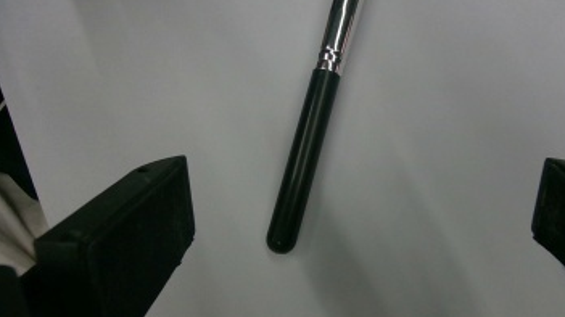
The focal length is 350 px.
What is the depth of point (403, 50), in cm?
15.2
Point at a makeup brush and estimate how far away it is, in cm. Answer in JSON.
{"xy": [285, 214], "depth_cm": 13.3}
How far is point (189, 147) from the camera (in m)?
0.151
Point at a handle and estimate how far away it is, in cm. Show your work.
Position in the image: (300, 174)
Endpoints: (278, 251), (327, 71)
Size in pixels = √((327 - 278)² + (251 - 71)²) = 187 px
Physical size ≈ 7.3 cm
Distance from the camera = focal length · physical size / size in pixels = 350 · 7.3 / 187 = 13.7 cm
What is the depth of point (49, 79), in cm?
16.3
